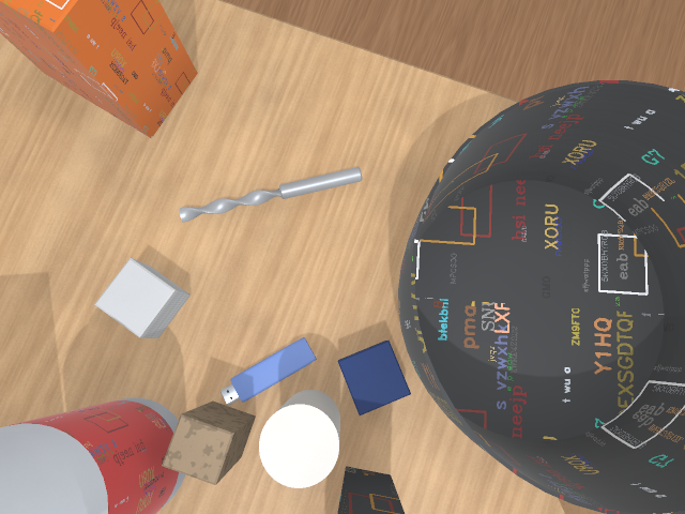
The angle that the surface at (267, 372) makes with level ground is 0°.
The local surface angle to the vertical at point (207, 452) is 90°.
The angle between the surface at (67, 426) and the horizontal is 90°.
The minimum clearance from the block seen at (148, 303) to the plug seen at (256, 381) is 41 millimeters.
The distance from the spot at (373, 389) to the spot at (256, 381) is 59 millimeters.
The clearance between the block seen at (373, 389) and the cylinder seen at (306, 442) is 9 millimeters.
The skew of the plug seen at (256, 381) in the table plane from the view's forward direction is 61°.
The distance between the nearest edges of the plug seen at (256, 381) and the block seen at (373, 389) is 11 millimeters.
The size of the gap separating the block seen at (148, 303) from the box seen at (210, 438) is 42 millimeters.
